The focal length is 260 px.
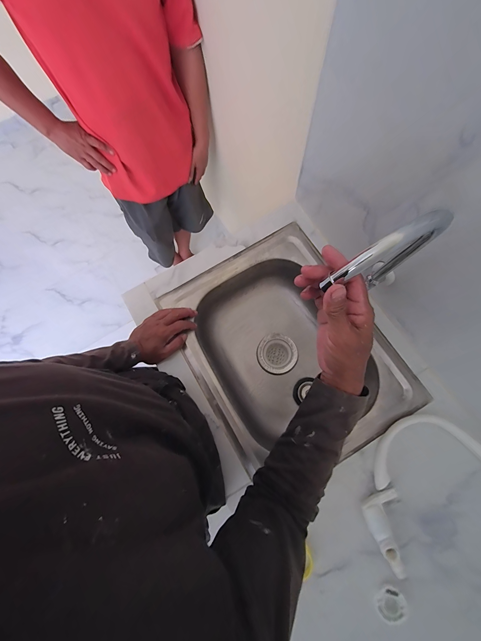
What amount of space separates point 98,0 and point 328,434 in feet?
3.05

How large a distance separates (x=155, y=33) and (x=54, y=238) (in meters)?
1.64

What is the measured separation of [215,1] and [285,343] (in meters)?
0.91

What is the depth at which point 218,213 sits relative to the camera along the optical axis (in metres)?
1.34

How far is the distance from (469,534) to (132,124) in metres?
1.26

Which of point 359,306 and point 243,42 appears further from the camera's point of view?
point 243,42

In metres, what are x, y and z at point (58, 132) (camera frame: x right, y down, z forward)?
(-0.529, -0.548, 0.743)

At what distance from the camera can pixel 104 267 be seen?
1.74 meters

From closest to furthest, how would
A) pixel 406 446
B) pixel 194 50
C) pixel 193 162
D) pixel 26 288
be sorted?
pixel 406 446, pixel 194 50, pixel 193 162, pixel 26 288

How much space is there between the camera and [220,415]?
21.52 inches

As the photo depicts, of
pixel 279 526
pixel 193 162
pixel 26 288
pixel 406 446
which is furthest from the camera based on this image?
pixel 26 288

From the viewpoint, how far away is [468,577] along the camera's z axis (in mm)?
438

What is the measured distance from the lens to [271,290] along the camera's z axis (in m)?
0.72

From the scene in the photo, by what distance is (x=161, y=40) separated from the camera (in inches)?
24.95

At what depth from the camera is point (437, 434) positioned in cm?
50.6

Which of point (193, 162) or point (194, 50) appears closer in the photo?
point (194, 50)

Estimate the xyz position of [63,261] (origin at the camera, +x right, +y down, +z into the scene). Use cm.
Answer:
(-122.3, -40.4, 176.2)

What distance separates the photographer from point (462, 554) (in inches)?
18.15

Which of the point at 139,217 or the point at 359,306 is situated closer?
the point at 359,306

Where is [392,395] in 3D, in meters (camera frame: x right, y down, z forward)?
(0.326, 0.161, 0.548)

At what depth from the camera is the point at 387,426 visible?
0.52 m

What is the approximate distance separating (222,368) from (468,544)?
1.936ft

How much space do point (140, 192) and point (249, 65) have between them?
0.53m
